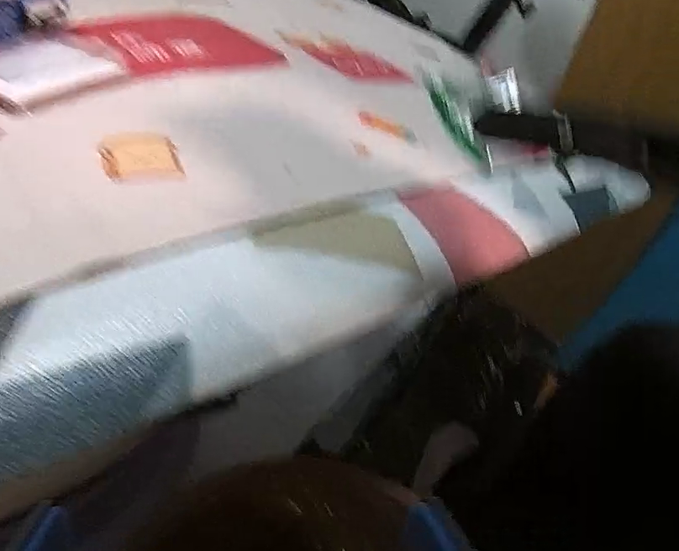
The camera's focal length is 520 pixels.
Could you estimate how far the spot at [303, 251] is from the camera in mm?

239 mm

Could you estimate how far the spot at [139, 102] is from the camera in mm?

304 mm

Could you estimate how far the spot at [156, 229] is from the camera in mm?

218 mm

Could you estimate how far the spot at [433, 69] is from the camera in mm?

552 mm

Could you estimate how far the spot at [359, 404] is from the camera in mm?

842 mm

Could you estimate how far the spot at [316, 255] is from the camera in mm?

241 mm

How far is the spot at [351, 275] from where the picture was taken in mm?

241 mm

